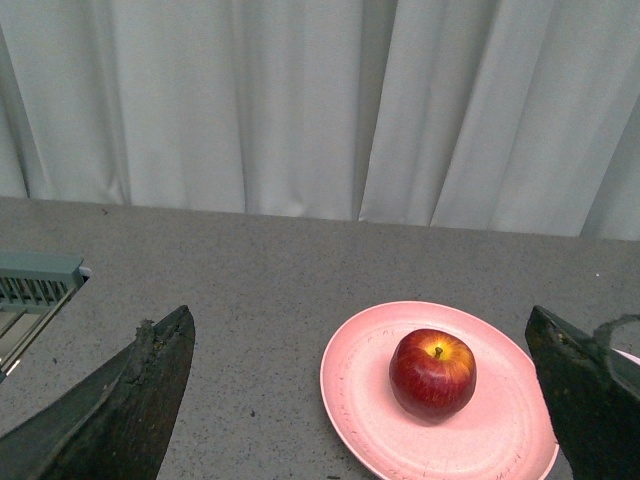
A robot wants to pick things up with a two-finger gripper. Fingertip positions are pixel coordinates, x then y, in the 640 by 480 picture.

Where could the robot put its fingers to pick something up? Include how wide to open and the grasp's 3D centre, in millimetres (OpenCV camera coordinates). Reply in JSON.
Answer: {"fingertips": [[385, 360], [479, 395]], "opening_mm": 90, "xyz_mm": [106, 125, 377]}

